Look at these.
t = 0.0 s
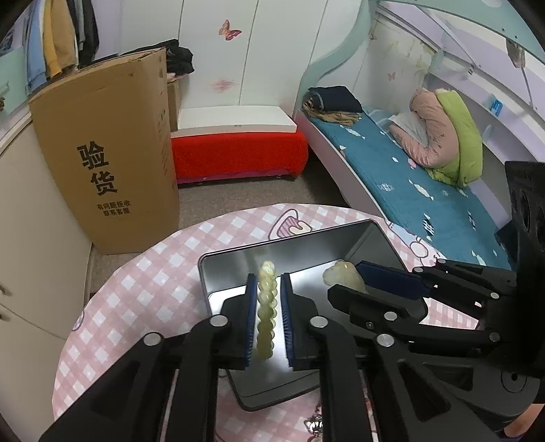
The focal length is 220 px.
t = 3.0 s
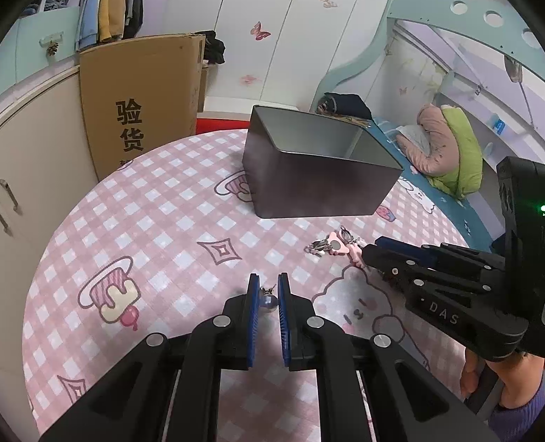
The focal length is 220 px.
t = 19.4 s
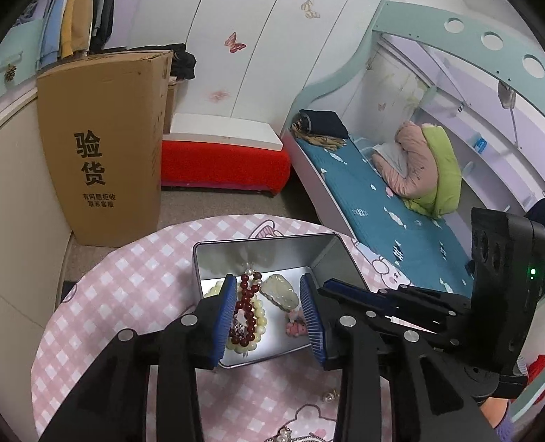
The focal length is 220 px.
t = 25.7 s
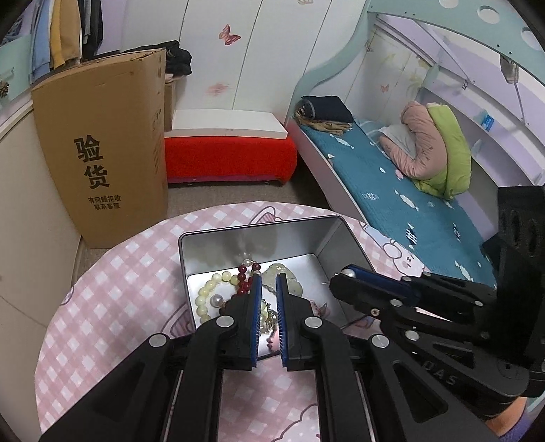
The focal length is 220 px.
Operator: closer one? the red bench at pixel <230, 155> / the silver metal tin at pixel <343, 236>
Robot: the silver metal tin
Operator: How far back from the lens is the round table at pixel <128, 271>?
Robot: 7.0 inches
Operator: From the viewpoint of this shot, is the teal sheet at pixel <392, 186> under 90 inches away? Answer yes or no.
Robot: yes
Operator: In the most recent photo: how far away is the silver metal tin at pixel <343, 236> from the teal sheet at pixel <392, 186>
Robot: 41.0 inches
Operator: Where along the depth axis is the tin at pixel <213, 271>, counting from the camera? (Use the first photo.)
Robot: 5.6 inches
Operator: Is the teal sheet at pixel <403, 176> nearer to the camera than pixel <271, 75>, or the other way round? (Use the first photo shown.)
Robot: the teal sheet at pixel <403, 176>
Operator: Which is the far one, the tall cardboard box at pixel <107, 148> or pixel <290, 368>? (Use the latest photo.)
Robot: the tall cardboard box at pixel <107, 148>
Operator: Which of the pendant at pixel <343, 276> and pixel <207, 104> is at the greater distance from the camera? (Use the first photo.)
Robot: pixel <207, 104>
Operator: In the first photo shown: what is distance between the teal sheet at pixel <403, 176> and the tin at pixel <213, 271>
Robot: 44.2 inches
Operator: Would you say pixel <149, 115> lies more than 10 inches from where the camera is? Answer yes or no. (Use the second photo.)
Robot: yes
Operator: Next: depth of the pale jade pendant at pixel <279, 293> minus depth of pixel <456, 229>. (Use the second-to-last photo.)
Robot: -42.4 inches
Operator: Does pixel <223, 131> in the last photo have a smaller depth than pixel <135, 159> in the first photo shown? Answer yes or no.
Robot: no
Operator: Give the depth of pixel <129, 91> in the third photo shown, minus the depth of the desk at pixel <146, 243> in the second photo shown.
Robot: 11.1 inches
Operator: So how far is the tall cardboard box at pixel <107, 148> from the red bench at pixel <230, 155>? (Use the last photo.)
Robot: 27.3 inches
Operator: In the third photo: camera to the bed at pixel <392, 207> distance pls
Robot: 44.3 inches
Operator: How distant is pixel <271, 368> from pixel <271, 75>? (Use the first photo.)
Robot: 56.5 inches
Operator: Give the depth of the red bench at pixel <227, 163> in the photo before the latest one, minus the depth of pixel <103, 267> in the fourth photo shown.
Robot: 38.9 inches
